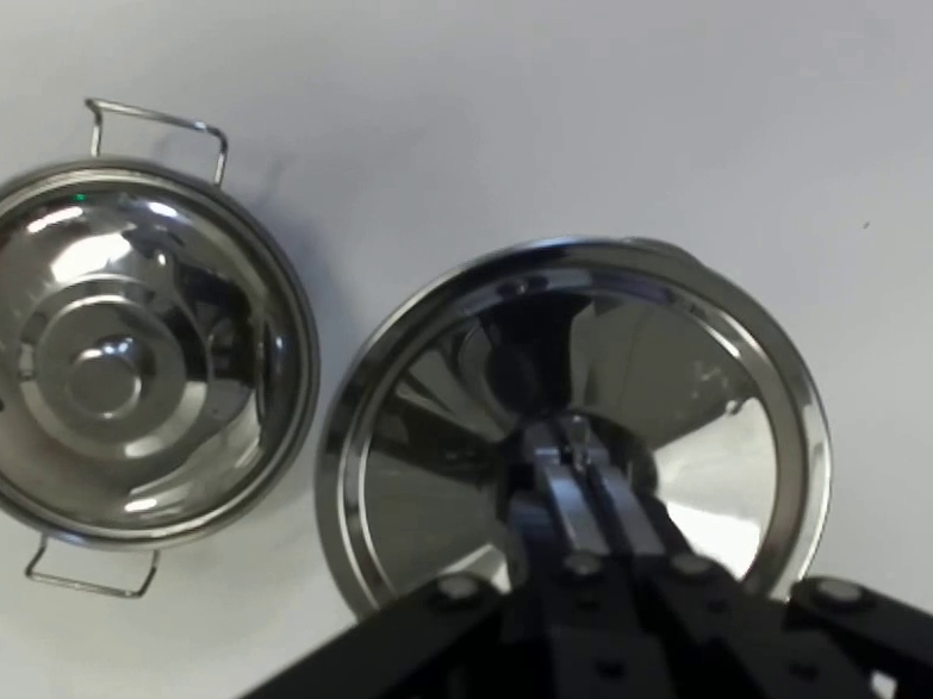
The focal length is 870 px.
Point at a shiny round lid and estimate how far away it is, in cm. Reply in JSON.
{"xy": [118, 341], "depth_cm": 21.2}
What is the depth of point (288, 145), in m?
0.24
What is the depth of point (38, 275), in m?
0.21
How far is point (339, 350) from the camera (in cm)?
26.1
